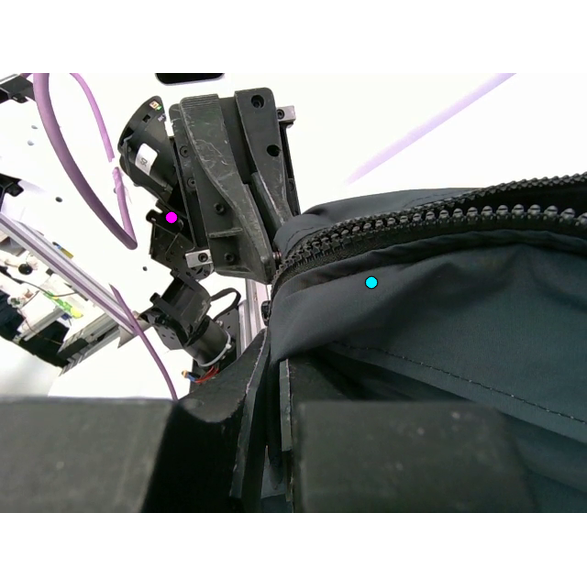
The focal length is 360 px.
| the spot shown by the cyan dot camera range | 11.1 centimeters |
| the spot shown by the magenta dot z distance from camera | 33.3 centimeters |
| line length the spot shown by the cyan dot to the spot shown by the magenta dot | 27.1 centimeters |
